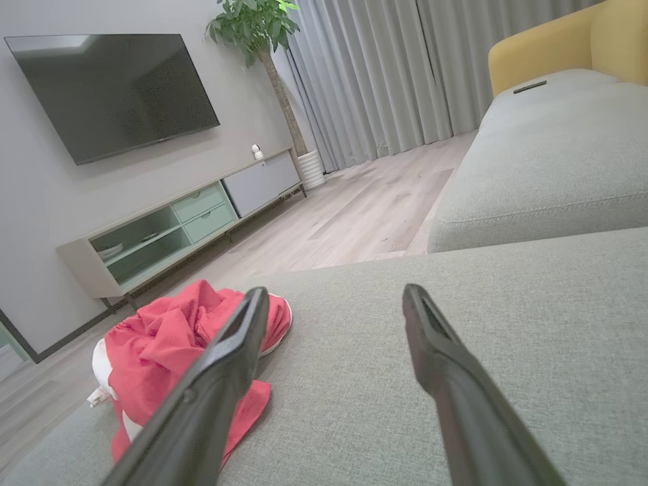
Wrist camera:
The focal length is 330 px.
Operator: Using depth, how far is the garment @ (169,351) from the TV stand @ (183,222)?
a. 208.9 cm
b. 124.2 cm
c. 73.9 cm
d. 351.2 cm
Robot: a
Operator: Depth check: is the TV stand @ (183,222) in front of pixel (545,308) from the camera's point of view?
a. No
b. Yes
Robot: a
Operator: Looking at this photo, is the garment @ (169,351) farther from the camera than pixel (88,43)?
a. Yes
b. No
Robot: b
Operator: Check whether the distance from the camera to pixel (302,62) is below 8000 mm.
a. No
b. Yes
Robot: b
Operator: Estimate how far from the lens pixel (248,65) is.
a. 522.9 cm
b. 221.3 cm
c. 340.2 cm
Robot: c
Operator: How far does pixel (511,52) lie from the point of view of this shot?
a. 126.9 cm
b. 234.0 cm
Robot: b
